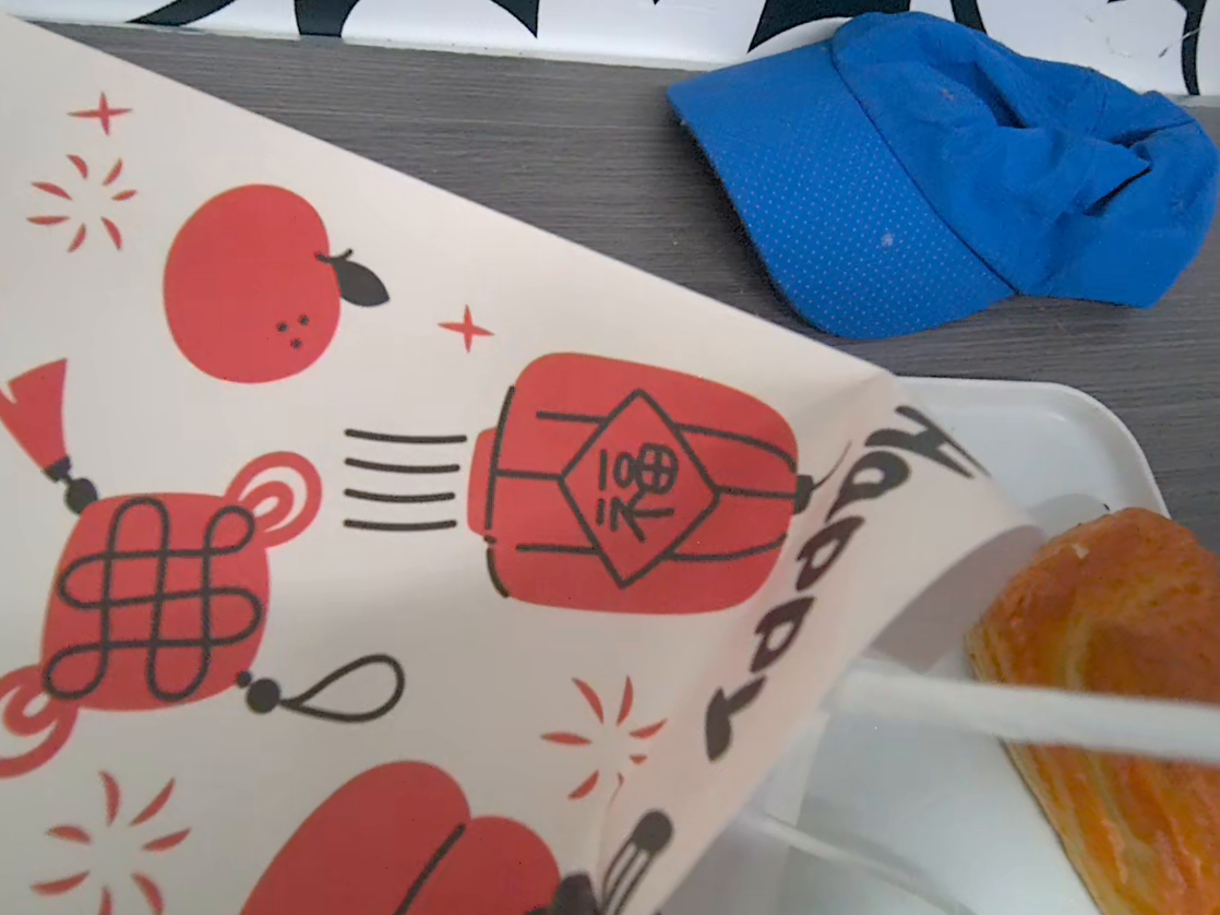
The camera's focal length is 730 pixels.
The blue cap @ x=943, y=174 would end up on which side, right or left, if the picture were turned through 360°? right
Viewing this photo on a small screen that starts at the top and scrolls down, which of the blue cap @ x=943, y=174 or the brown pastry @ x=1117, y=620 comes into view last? the brown pastry
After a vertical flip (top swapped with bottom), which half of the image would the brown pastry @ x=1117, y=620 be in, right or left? right
